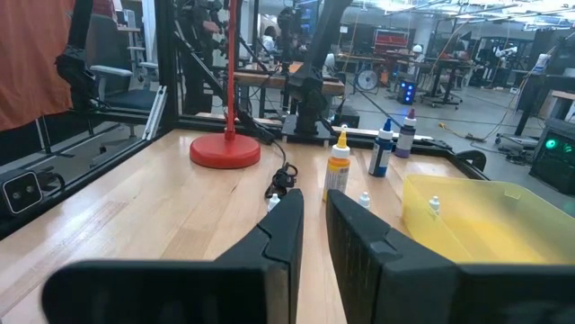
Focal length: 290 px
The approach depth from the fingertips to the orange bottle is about 326 millimeters.
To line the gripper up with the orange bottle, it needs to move 67 millimeters right.
